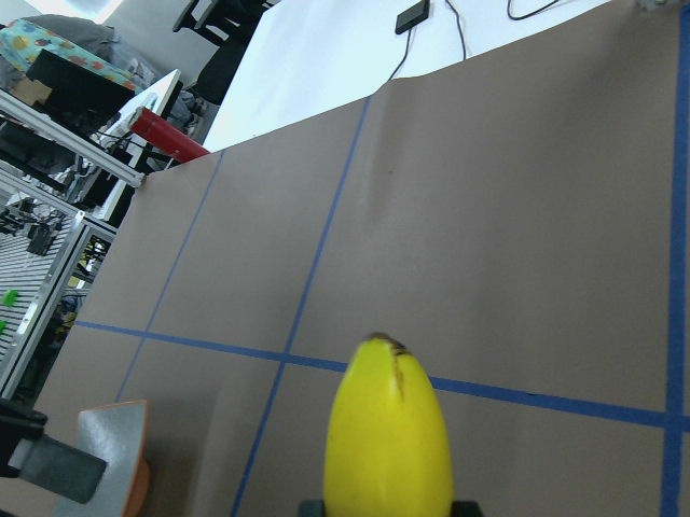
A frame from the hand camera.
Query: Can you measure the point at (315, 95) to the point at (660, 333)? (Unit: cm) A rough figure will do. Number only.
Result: 90
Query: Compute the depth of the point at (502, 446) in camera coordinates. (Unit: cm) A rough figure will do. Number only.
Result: 38
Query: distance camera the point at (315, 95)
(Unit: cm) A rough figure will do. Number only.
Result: 109
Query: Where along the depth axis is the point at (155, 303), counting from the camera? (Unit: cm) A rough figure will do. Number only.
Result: 91
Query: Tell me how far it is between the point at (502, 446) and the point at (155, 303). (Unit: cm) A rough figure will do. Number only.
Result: 71
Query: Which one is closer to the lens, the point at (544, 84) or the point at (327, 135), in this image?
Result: point at (544, 84)
